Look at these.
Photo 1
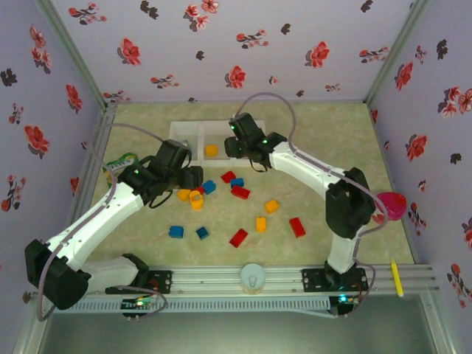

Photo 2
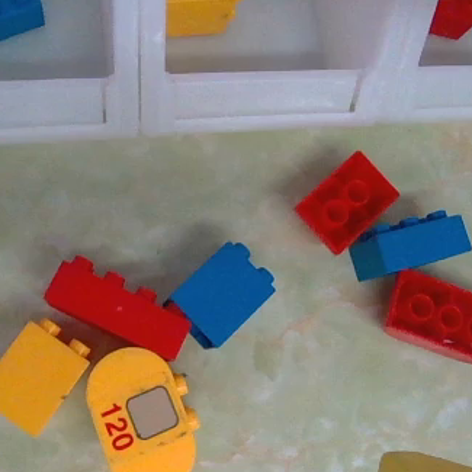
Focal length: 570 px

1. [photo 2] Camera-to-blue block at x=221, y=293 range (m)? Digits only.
0.258
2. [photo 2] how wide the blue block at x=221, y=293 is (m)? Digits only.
0.039
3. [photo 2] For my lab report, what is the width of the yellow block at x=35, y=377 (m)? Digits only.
0.031
